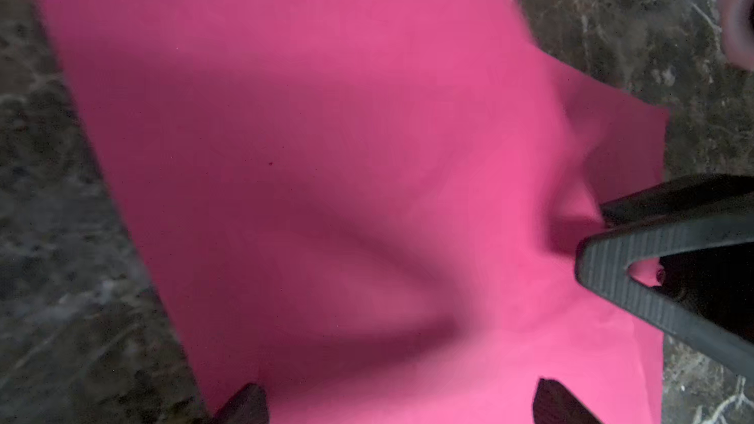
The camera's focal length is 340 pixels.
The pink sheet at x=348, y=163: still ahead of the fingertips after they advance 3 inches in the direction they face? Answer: no
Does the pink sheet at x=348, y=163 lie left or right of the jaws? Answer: left
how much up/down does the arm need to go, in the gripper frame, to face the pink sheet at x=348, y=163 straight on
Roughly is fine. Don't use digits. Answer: two inches up
